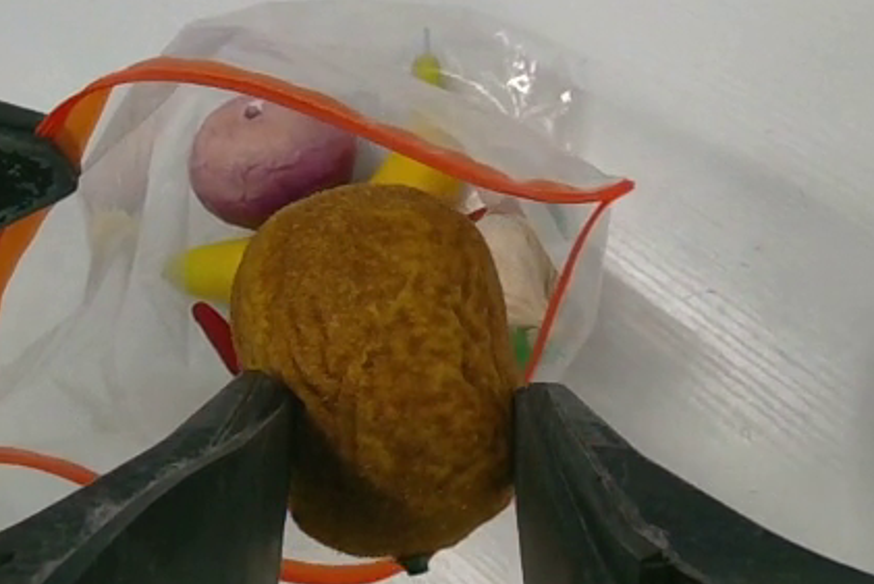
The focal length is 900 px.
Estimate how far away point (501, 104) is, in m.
0.411
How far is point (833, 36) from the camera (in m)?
0.367
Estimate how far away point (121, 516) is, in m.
0.083
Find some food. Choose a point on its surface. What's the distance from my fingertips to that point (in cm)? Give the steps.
Where the fingertips would meet: at (403, 393), depth ≈ 14.9 cm
Food: at (368, 302), depth ≈ 13.9 cm
Forward = object depth − fingertip depth = 13.9 − 14.9 = -1.0 cm
Right of the fingertips ≈ -0.5 cm
Down from the fingertips ≈ -1.5 cm
Straight-line distance = √(forward² + right² + down²) = √((-1.0)² + (-0.5)² + (-1.5)²) = 1.9 cm
